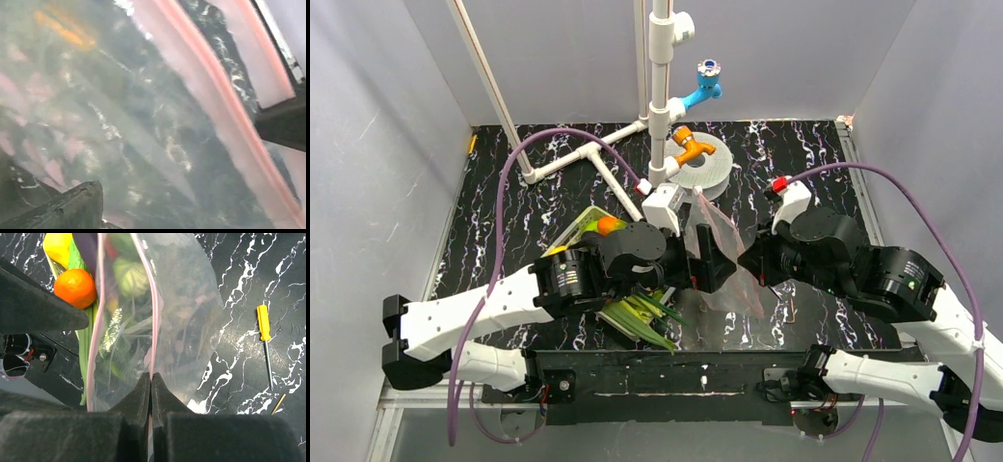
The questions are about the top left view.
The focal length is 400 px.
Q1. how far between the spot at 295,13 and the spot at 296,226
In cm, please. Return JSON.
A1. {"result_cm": 54.6}

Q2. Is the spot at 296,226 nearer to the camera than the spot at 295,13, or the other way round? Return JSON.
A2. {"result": "spot at 296,226"}

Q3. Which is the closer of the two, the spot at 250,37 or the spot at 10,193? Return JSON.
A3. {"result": "spot at 250,37"}

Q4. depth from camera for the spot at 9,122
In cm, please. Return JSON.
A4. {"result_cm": 42.7}

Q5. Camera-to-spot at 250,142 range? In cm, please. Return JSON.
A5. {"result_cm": 16.8}

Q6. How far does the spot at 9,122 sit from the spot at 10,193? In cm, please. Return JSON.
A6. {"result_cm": 7.1}

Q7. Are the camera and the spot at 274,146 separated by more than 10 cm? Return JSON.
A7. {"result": true}

